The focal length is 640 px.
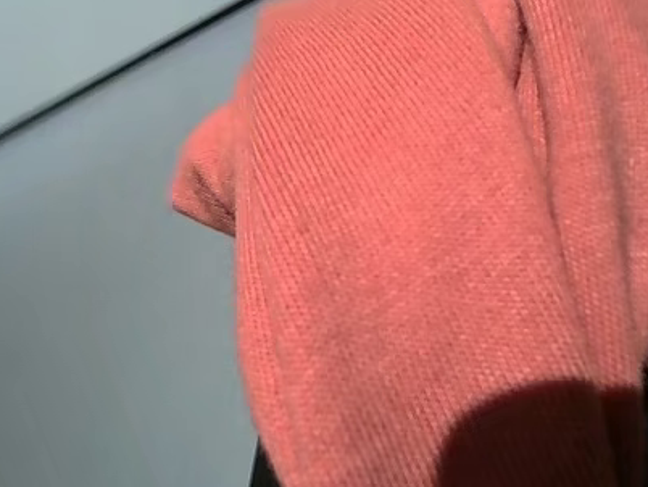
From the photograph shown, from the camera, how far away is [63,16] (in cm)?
159.5

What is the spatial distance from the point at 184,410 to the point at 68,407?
20.1 centimetres

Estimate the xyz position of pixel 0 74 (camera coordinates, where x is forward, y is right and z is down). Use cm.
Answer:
(163.4, -81.6, -42.8)

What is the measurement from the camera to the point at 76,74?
169.8 cm

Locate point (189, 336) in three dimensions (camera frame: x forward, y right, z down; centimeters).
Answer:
(91.9, -18.9, 13.1)

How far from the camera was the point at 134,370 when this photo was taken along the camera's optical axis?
919 millimetres

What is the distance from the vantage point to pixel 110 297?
1.049 metres

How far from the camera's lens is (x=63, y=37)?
162.8 cm

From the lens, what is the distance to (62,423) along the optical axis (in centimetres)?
90.7

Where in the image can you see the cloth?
(508, 215)

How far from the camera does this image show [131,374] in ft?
3.002

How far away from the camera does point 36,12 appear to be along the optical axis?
1568 mm
